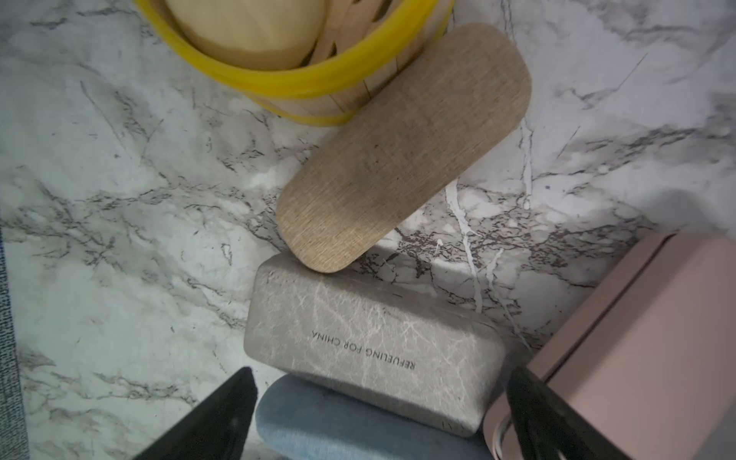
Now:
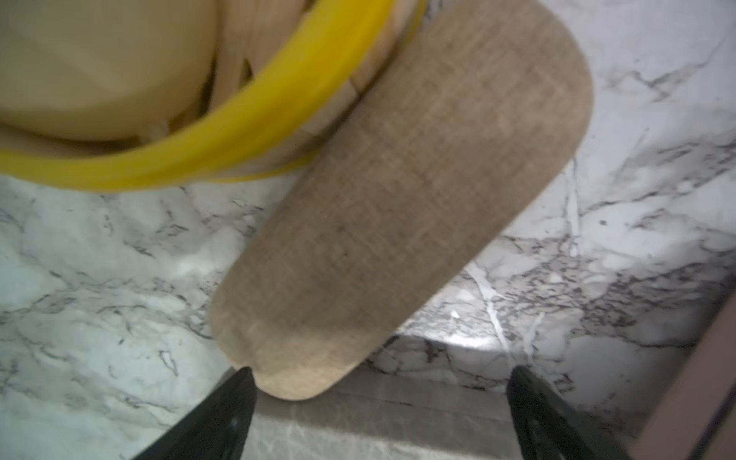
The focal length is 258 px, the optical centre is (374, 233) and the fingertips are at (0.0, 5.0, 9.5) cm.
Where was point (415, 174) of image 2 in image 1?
[424, 117]
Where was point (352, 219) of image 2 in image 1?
[384, 140]
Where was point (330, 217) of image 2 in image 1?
[371, 138]
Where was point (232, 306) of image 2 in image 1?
[297, 193]
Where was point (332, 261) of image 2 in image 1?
[368, 165]
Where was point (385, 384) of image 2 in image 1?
[384, 284]
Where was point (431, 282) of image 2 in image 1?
[425, 187]
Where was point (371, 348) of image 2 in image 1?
[382, 231]
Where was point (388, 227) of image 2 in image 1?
[404, 147]
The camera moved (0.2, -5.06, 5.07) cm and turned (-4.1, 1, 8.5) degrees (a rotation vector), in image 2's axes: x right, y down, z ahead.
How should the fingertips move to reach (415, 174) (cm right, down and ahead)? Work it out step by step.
Same point in image 1: (424, 117)
Lens distortion: small, but non-square pixels can throw off triangulation
Depth: about 7.5 cm
Right of the camera = (x - centre x) * depth / focal length = (415 - 374) * 7.5 / 258 = 1.2 cm
Down from the camera = (y - centre y) * depth / focal length = (174 - 233) * 7.5 / 258 = -1.7 cm
From the fingertips = (right, down, depth) - fingertips = (1.2, -1.7, 7.5) - (0.0, 5.0, 9.5) = (1.2, -6.7, -2.0) cm
Between the fingers? no
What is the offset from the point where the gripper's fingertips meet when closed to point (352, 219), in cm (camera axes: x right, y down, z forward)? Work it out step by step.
Same point in image 1: (384, 140)
Lens distortion: small, but non-square pixels can throw off triangulation
Depth: about 8.0 cm
Right of the camera = (x - centre x) * depth / focal length = (352 - 374) * 8.0 / 258 = -0.7 cm
Down from the camera = (y - centre y) * depth / focal length = (219 - 233) * 8.0 / 258 = -0.4 cm
From the fingertips = (right, down, depth) - fingertips = (-0.7, -0.4, 8.0) - (0.0, 5.0, 9.5) = (-0.7, -5.4, -1.5) cm
Between the fingers? no
